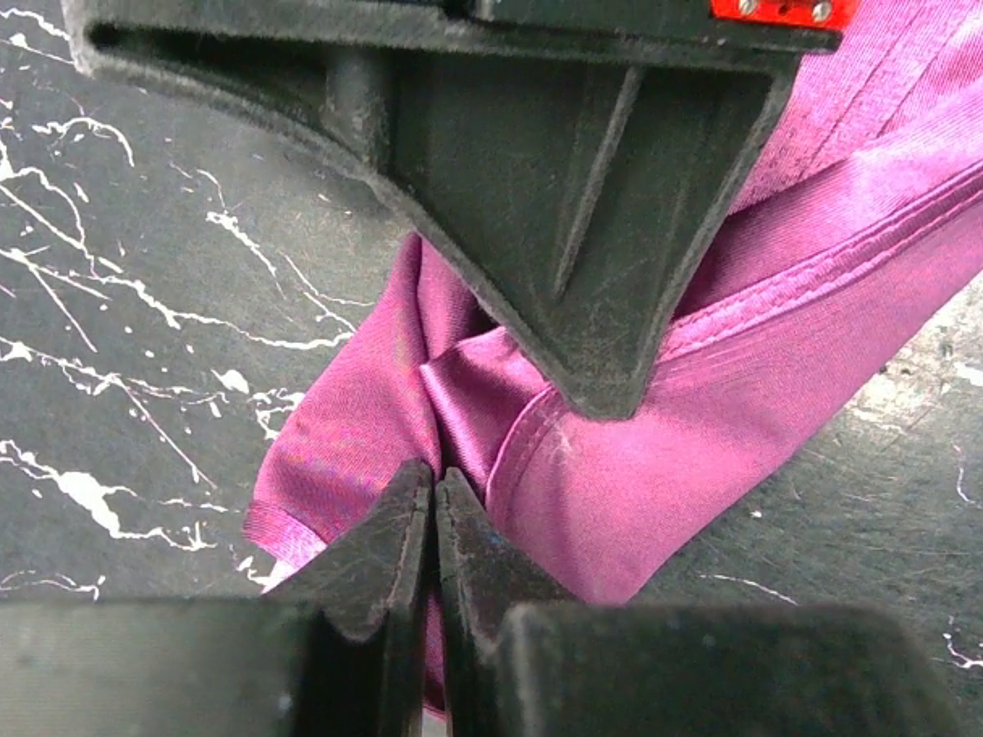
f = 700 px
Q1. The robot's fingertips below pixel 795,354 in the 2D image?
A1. Yes.

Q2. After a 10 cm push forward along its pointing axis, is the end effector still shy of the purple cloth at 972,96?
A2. No.

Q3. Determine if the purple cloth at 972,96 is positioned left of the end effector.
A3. No.

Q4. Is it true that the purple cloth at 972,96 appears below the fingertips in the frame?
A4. No.

